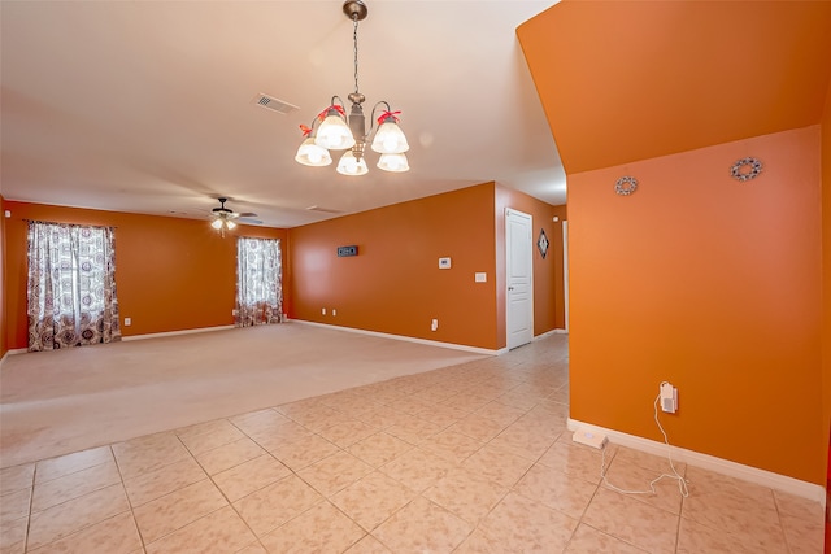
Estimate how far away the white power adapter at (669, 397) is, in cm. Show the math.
Endpoints: (668, 382), (668, 413)
Real size ≈ 20.0 cm
Apparent size = 413 - 382 = 31 px
Focal length ≈ 320 px
Depth = focal length × real size / apparent size = 320 × 20.0 / 31 = 206.5 cm
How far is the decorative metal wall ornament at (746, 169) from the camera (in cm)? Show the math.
Endpoints: (730, 168), (762, 168)
Real size ≈ 18.3 cm
Apparent size = 762 - 730 = 32 px
Depth = focal length × real size / apparent size = 320 × 18.3 / 32 = 183.0 cm
